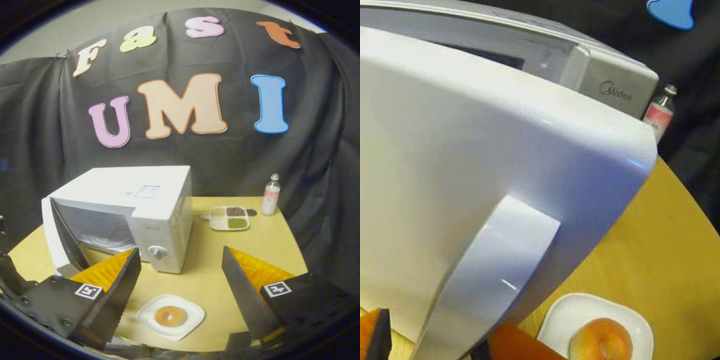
From where this photo was taken, how far away is the door handle at column 488, row 283 in centimetres? Answer in a sentence.
The estimated depth of the door handle at column 488, row 283 from the camera is 8.6 cm.
So how far is the point at column 539, row 128 from the point at column 507, row 184 in centimetres? Answer in a sentence.
The actual distance between the point at column 539, row 128 and the point at column 507, row 184 is close to 2.4 cm.
In three-dimensional space, how far apart are the point at column 570, row 147 and the door handle at column 488, row 283 in centimetres? Answer in a sentence.
The distance of the point at column 570, row 147 from the door handle at column 488, row 283 is about 4.9 cm.
Let me know the depth of the point at column 555, row 339. I need it in centimetres. Answer in a sentence.
The point at column 555, row 339 appears at a camera distance of 27.6 cm.
